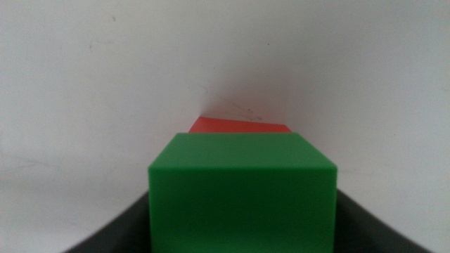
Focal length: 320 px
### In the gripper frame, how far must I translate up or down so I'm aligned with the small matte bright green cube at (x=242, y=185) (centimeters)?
up 2.6 centimeters

